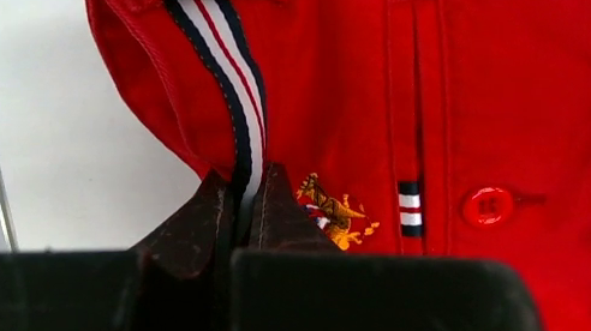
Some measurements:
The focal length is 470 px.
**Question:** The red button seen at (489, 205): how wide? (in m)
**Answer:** 0.019 m

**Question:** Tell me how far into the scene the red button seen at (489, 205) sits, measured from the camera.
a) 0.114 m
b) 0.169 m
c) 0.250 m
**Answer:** b)

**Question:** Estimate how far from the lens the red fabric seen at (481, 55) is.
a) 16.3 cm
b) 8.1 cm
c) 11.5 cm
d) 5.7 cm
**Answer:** a)

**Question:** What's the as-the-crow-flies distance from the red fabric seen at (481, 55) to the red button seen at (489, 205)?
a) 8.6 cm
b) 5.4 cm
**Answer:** b)

